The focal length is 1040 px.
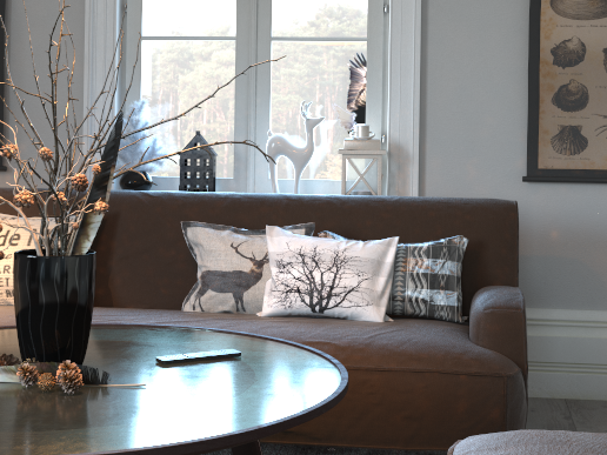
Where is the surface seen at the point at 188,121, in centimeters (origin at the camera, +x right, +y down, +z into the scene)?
(-49, -46, 449)

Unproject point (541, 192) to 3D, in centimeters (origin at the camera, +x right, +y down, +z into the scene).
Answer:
(97, -14, 423)

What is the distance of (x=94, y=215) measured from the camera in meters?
2.33

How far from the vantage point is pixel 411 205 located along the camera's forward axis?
12.3 ft

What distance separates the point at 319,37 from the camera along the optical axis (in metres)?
4.37

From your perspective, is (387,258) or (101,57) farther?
(101,57)

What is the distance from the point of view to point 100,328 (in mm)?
2957

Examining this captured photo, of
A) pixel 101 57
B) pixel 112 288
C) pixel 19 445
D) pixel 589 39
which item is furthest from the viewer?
pixel 101 57

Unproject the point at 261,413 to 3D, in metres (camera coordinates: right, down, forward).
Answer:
(-0.08, 0.36, 2.05)

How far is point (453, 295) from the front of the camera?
352 cm

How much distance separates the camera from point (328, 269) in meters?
3.44

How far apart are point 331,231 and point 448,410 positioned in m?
0.95

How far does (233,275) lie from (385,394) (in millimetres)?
776

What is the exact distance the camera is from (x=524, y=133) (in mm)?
4223

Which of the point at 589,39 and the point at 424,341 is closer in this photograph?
the point at 424,341

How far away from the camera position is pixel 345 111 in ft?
14.4

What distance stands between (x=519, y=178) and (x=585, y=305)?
0.58 metres

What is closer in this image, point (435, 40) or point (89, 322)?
point (89, 322)

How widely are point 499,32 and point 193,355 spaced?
7.43 ft

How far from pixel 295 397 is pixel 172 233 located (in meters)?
1.75

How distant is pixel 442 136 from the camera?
14.0 feet

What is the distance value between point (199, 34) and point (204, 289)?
1.34 metres

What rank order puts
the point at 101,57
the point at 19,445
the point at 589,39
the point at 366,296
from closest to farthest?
the point at 19,445, the point at 366,296, the point at 589,39, the point at 101,57
